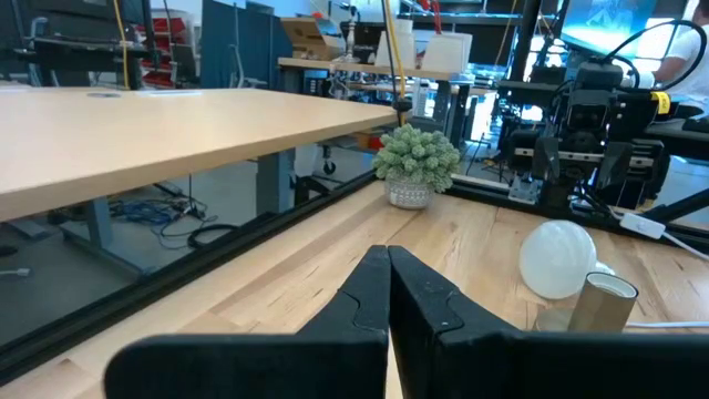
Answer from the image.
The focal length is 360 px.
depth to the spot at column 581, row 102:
0.48 m
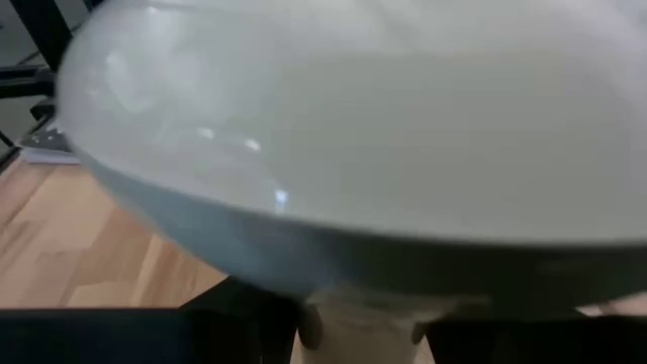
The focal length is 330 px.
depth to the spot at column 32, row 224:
0.28 m
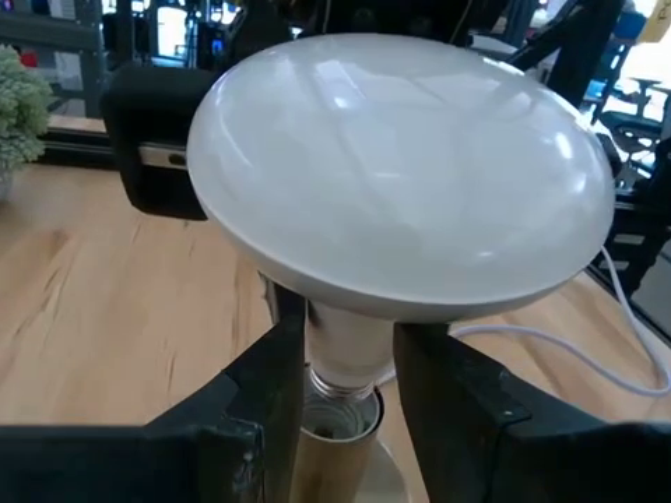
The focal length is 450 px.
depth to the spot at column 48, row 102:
0.38 m
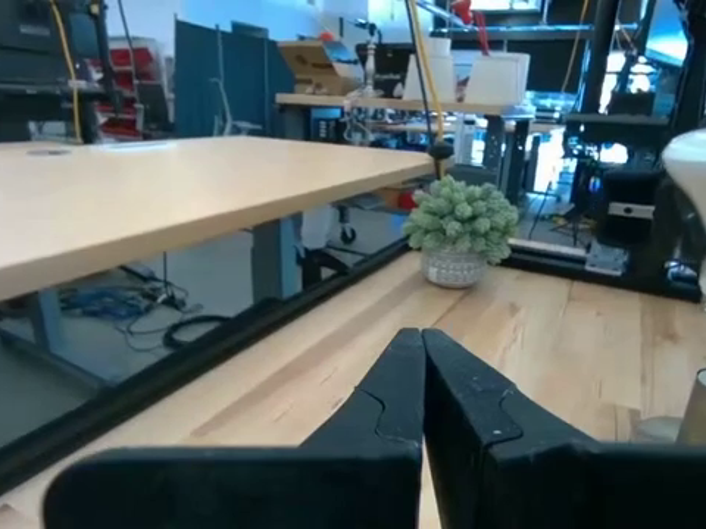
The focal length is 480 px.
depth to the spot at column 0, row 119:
1.59 m
